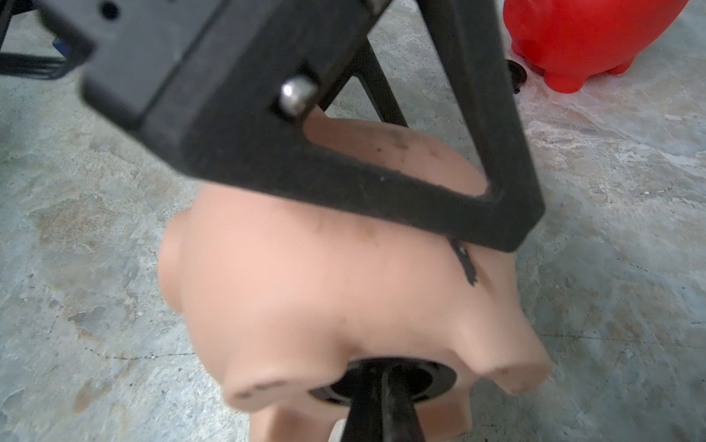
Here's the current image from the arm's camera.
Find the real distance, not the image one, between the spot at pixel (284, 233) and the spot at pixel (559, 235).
~0.17m
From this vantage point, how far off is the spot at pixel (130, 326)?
0.17m.
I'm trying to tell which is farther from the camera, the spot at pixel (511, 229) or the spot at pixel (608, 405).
That would be the spot at pixel (608, 405).
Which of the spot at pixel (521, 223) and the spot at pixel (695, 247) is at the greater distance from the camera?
My answer is the spot at pixel (695, 247).
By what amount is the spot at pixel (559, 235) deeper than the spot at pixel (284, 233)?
It's 0.10m farther away.
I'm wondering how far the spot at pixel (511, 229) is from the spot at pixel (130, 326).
Straight line: 0.19m.
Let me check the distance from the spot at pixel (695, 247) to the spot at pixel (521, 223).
~0.17m
